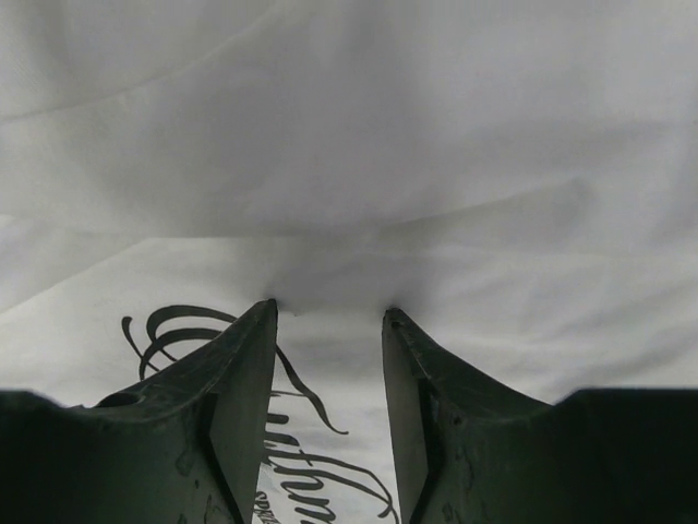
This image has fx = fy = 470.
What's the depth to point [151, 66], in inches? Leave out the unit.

4.5

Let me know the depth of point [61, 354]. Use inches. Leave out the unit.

6.9

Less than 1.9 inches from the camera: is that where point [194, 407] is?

No.

